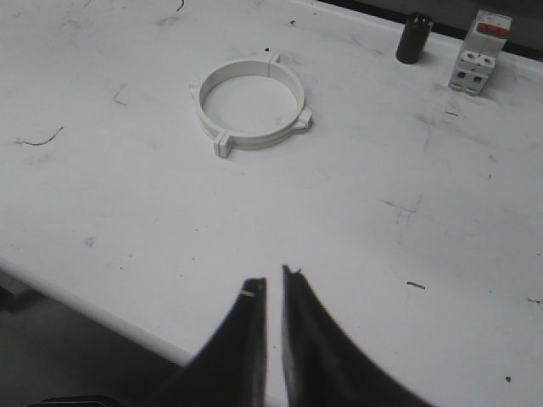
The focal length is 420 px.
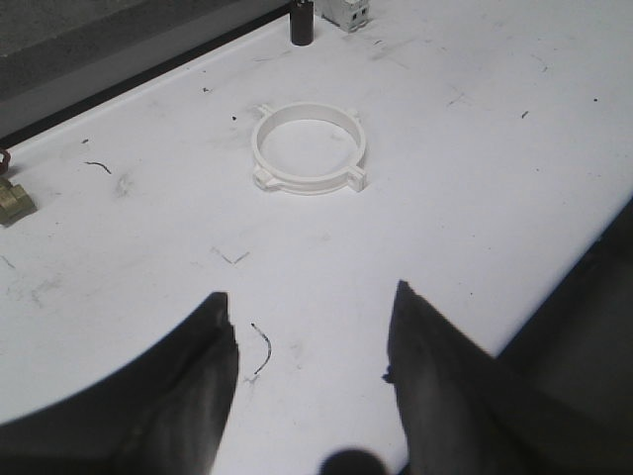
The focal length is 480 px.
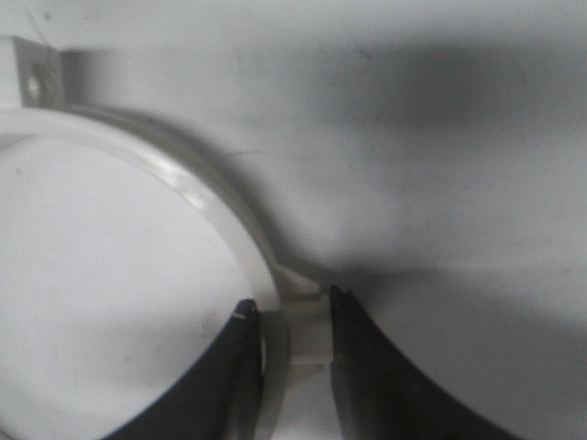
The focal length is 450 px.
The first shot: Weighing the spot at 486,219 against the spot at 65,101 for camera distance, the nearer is the spot at 486,219.
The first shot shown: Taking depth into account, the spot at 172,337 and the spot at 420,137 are 31.8 centimeters apart.
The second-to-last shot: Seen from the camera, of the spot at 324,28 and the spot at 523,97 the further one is the spot at 324,28.
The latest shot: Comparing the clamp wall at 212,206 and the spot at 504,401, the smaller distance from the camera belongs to the clamp wall at 212,206.
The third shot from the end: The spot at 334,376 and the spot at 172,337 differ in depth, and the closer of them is the spot at 334,376.
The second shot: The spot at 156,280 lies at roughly 42.1 centimeters from the camera.
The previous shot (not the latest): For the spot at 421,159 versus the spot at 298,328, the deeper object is the spot at 421,159.
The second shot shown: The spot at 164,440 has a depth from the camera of 7.4 centimeters.
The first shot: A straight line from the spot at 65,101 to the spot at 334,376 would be 49.3 centimeters long.
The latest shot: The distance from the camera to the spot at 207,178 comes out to 11.0 centimeters.
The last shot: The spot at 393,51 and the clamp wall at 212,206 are 6.1 centimeters apart.
